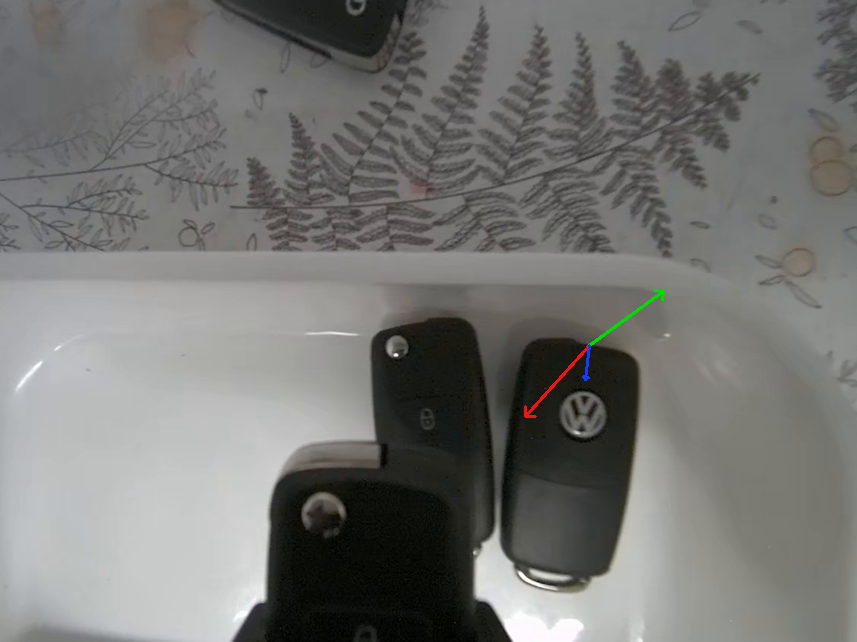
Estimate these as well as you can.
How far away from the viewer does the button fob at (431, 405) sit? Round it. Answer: 6 in
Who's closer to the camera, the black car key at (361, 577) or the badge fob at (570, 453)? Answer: The black car key
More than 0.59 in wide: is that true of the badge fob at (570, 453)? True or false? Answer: True
